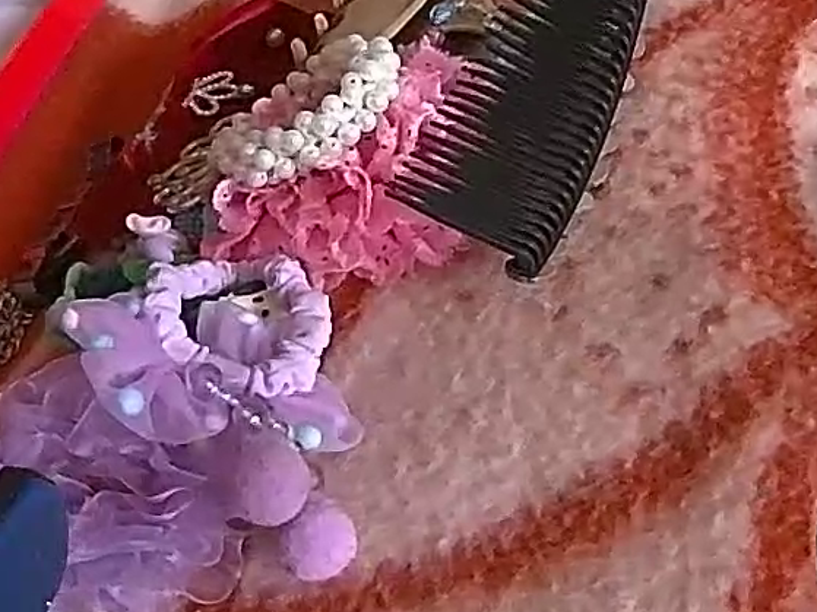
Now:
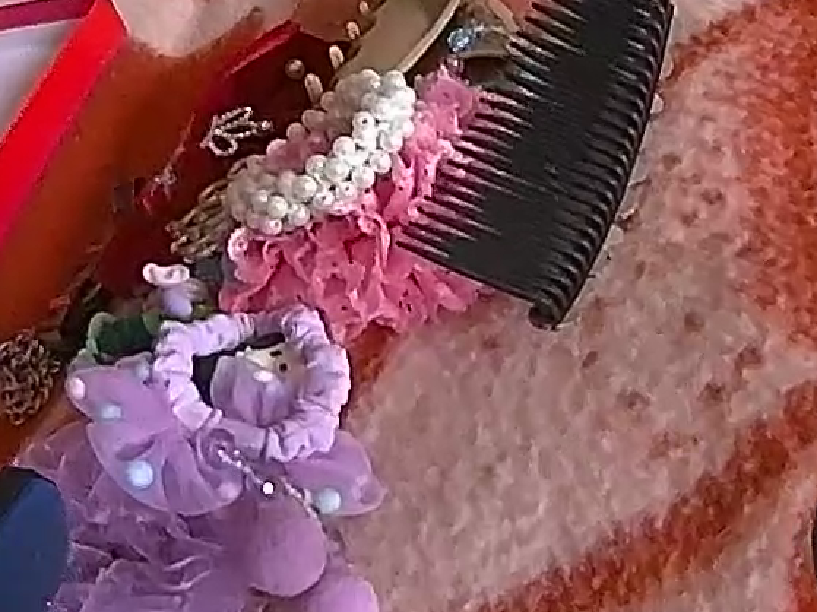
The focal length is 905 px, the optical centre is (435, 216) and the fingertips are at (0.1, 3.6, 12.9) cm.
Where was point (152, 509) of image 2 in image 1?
[140, 438]
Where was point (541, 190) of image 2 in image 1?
[516, 156]
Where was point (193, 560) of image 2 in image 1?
[176, 491]
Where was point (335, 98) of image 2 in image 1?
[320, 61]
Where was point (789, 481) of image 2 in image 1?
[753, 428]
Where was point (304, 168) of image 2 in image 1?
[292, 124]
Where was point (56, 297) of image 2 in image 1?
[30, 249]
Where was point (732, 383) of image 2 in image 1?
[698, 338]
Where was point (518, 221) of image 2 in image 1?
[494, 182]
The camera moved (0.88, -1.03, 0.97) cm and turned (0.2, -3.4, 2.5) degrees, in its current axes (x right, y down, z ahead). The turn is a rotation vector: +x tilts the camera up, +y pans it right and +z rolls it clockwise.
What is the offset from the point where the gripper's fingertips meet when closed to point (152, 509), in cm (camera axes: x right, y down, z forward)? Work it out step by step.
In image 1: (140, 438)
Lens distortion: too large to triangulate
Estimated depth ~ 17.5 cm
Right of the camera ~ -5.9 cm
Down from the camera ~ 6.1 cm
Offset = (right, down, depth) - fingertips = (-5.9, 6.1, 17.5) - (0.1, 3.6, 12.9) = (-6.0, 2.5, 4.6) cm
Between the fingers? no
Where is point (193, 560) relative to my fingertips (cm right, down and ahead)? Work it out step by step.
In image 1: (176, 491)
Lens distortion: too large to triangulate
Estimated depth ~ 17.3 cm
Right of the camera ~ -5.0 cm
Down from the camera ~ 7.1 cm
Offset = (right, down, depth) - fingertips = (-5.0, 7.1, 17.3) - (0.1, 3.6, 12.9) = (-5.1, 3.5, 4.4) cm
Between the fingers? no
